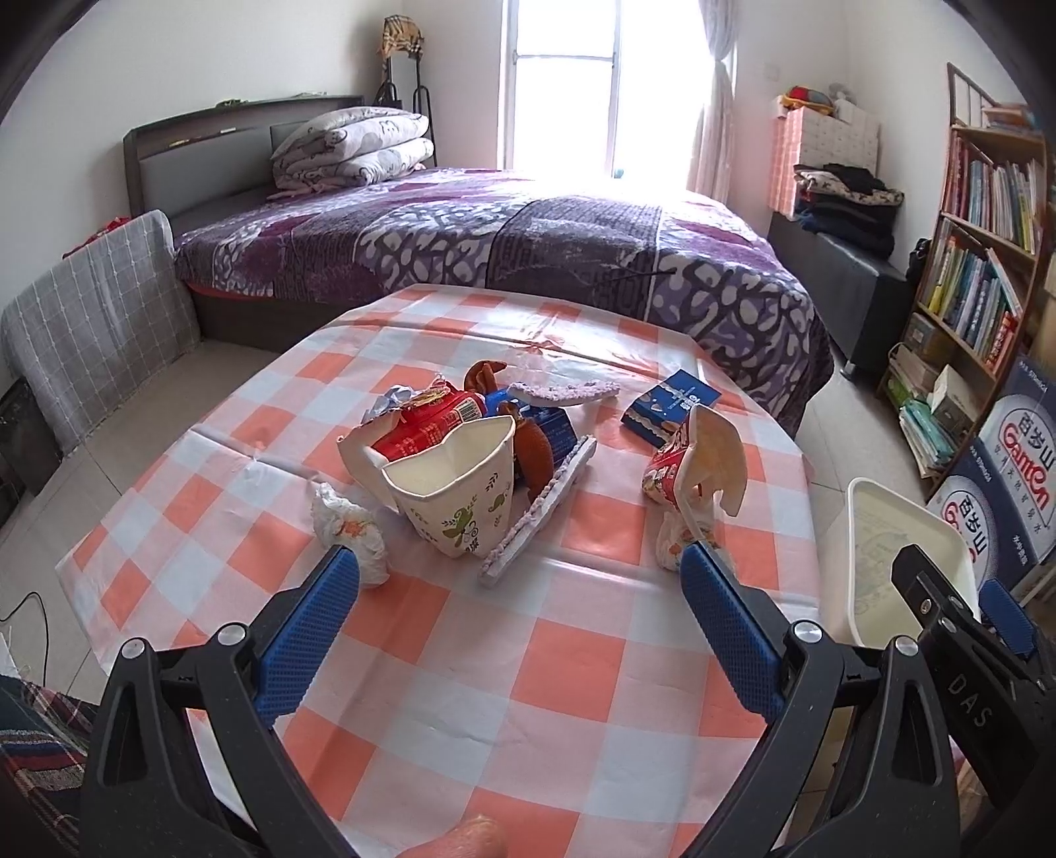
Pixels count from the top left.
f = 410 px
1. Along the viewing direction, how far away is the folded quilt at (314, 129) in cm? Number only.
113.6
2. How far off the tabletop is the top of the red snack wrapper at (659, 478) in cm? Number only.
7.5
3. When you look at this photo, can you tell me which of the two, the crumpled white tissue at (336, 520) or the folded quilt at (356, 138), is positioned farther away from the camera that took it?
folded quilt
